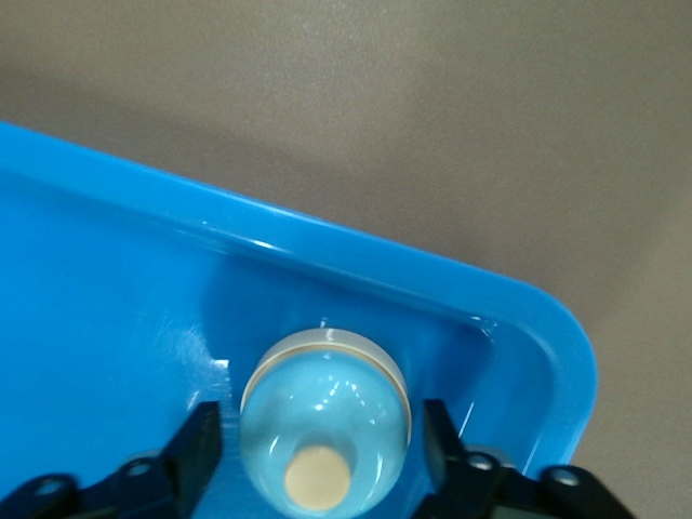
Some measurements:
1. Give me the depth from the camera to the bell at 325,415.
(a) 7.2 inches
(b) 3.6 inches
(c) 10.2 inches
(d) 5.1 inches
(d)
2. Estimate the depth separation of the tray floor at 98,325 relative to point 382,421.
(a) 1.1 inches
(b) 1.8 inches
(a)
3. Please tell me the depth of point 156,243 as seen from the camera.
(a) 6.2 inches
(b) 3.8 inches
(a)
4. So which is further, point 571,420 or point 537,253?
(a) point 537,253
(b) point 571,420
(a)
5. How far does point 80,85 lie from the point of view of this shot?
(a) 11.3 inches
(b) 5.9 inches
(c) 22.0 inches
(b)
